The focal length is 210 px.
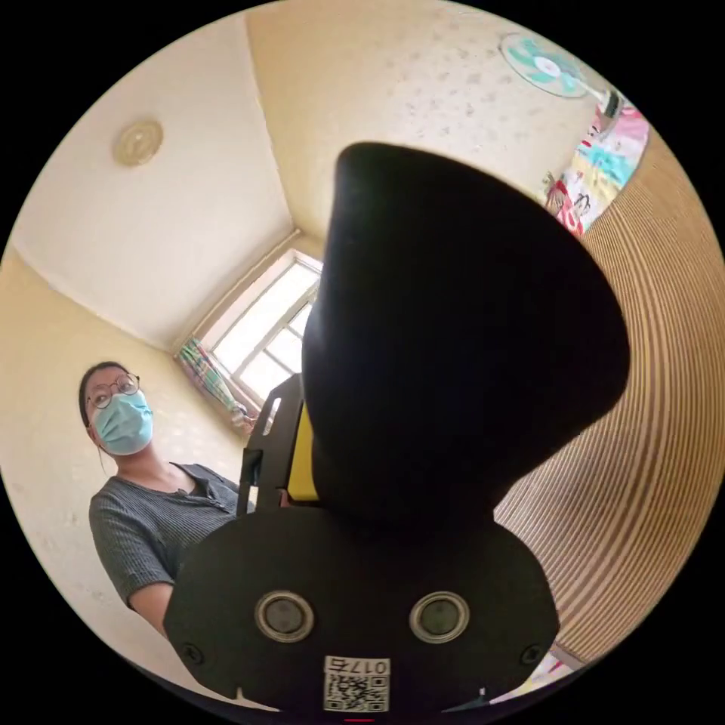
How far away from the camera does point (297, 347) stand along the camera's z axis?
215.5 cm
